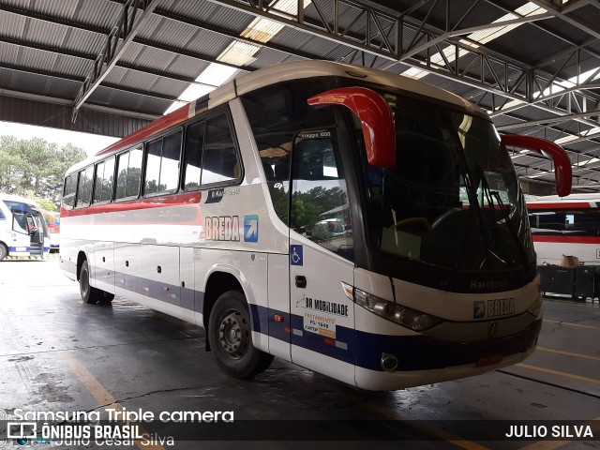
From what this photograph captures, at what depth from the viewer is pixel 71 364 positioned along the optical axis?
5387 mm

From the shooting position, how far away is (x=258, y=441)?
3523mm

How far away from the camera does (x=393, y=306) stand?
3.31 meters

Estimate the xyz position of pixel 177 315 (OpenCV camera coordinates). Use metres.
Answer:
(-1.62, 1.20, 6.08)

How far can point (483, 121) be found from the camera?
14.6 ft

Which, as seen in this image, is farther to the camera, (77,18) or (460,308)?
(77,18)

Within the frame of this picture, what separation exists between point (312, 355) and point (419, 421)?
3.72 ft

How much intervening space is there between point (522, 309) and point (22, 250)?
2433 centimetres

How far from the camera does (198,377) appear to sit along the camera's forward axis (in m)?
5.00

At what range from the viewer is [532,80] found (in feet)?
48.3

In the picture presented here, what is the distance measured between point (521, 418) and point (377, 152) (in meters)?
2.87

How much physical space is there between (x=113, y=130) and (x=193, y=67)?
5.59 m

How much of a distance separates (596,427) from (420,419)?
1504 mm

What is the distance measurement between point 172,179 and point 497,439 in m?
4.79

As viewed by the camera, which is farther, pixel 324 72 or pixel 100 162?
pixel 100 162

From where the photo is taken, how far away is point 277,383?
485 cm

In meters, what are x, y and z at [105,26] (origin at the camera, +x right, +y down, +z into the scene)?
(-5.09, -5.19, 12.00)

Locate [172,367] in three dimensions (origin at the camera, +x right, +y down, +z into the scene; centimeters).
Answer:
(-149, 166, 532)

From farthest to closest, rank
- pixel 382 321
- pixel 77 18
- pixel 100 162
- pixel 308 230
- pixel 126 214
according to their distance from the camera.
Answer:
pixel 77 18
pixel 100 162
pixel 126 214
pixel 308 230
pixel 382 321

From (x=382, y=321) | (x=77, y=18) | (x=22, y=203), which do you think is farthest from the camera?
(x=22, y=203)

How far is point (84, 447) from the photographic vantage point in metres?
3.43

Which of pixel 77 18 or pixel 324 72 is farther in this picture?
pixel 77 18

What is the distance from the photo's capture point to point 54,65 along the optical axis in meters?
14.2
